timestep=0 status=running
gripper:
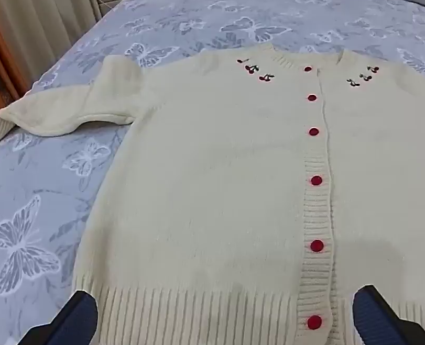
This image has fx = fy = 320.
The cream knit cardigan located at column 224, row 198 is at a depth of 0.34 m.
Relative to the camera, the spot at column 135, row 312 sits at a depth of 0.27 m.
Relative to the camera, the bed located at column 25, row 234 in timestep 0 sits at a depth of 0.35 m.
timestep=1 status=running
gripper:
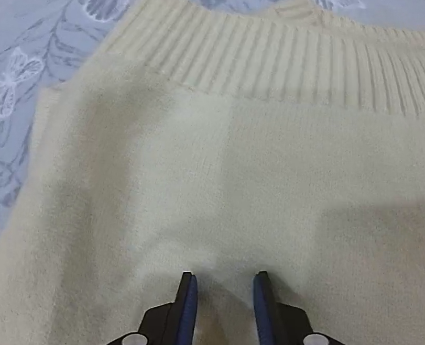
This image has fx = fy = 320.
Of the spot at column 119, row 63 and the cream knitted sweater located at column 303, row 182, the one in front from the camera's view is the cream knitted sweater located at column 303, row 182.
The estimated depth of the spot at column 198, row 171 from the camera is 0.14 m.
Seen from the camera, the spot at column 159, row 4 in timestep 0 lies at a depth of 0.90 m.
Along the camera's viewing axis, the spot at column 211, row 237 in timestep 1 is 0.13 m out.
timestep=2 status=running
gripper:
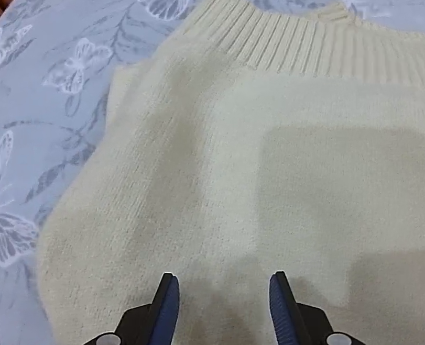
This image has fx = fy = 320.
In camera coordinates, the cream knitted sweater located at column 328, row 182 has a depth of 0.16 m.
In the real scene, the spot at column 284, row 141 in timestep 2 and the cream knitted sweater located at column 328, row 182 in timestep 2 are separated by 0.03 m, point to point.
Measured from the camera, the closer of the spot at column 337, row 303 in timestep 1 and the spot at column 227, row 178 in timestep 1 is the spot at column 337, row 303 in timestep 1.
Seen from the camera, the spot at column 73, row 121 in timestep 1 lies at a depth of 0.13 m.
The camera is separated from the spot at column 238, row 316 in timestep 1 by 0.12 m.
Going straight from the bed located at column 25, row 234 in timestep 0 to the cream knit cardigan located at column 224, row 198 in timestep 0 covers 0.25 m.
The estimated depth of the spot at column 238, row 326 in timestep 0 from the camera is 0.25 m.
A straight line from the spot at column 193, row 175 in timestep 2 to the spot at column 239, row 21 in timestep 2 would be 0.12 m long.
